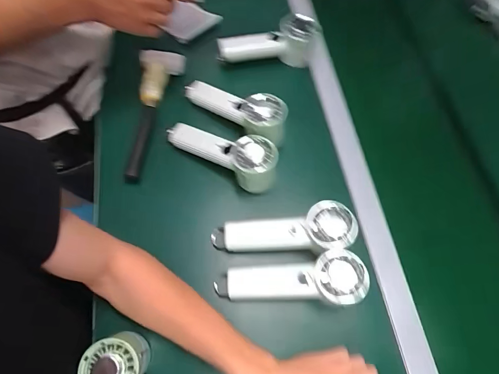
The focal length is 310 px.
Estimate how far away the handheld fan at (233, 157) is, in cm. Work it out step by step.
Edge pixels: (176, 123), (273, 184)
Actual size ≈ 18.0 cm
Size in the image = √((273 - 176)² + (184 - 123)²) = 115 px
Distance = focal length × actual size / size in the image = 310 × 18.0 / 115 = 48.5 cm
